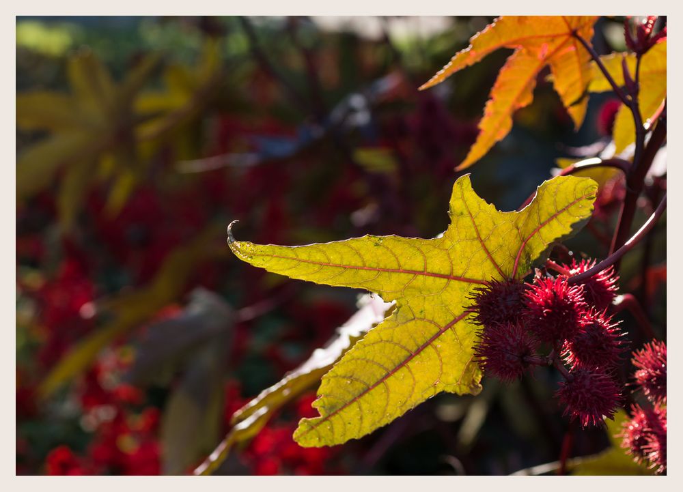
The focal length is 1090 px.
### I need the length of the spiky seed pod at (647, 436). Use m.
0.027 m end to end.

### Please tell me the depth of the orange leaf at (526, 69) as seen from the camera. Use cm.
That's 49.8 cm.

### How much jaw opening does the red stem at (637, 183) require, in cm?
Somewhere near 0.7 cm.

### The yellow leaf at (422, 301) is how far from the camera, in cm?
About 41.3 cm.

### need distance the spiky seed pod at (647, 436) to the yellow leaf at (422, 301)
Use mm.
Roughly 106 mm.

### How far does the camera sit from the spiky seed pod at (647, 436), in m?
I'd estimate 0.429 m.

